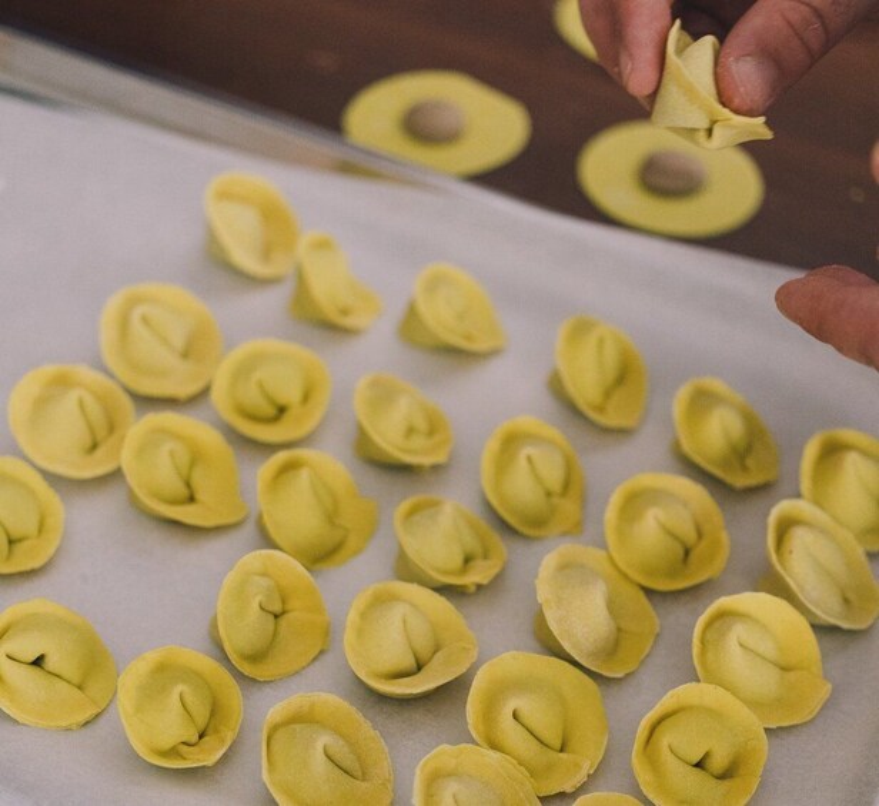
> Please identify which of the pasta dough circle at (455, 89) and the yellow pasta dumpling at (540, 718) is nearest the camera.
The yellow pasta dumpling, it seems.
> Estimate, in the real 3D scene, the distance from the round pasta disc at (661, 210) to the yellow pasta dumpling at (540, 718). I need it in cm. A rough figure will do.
It's about 20 cm.
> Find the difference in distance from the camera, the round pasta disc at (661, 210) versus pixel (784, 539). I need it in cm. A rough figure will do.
11 cm.
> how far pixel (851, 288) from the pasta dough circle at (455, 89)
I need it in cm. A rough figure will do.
I get 22 cm.
